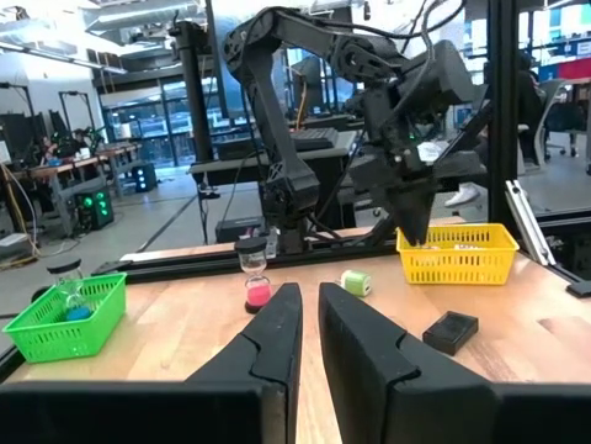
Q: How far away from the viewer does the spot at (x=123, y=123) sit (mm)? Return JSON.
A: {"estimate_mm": 4488}
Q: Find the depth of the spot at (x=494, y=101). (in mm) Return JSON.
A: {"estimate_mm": 638}
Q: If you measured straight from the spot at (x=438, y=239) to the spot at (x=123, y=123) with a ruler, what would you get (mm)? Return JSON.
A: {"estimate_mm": 4579}
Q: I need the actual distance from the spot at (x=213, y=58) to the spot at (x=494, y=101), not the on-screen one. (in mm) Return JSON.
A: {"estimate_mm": 645}
